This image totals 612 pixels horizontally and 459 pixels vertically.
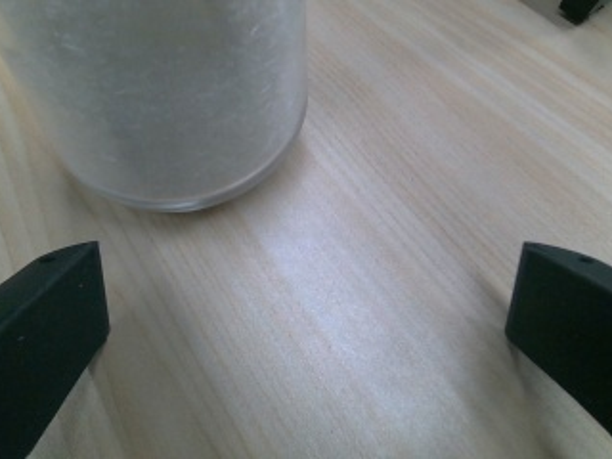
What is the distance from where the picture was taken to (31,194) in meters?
0.137

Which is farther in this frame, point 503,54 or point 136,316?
point 503,54

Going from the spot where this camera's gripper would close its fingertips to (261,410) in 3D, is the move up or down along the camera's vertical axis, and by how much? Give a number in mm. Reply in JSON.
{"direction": "down", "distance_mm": 43}

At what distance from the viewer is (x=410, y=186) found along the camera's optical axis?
0.497ft

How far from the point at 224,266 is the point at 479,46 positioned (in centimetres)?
15.1

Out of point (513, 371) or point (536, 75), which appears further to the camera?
point (536, 75)

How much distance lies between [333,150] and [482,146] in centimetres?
5.8

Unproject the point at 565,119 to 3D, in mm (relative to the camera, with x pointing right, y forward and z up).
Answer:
(103, 175, 44)

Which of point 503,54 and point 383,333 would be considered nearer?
point 383,333

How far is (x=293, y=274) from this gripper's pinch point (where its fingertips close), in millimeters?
20

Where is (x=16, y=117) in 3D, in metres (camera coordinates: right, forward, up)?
(-0.112, 0.150, 0.043)

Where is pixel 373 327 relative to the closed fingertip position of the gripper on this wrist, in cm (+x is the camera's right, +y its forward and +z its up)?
(2.1, 1.4, -2.3)

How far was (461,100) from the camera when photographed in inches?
6.85

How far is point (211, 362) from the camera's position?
0.117 metres

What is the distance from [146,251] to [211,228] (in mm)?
22

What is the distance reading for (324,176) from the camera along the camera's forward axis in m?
0.149

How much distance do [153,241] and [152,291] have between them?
0.67 inches

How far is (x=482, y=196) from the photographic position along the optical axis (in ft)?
0.501

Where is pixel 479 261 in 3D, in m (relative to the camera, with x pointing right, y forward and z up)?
(0.056, 0.140, -0.010)

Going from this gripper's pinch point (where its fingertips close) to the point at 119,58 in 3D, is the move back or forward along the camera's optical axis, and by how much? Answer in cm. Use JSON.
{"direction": "back", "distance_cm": 2.6}

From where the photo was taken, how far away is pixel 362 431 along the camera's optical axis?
11.3cm

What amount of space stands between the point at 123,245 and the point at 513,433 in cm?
12.6

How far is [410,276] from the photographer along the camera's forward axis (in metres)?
0.135

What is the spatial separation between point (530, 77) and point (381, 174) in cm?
8.8

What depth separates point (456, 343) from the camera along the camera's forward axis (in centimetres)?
12.7
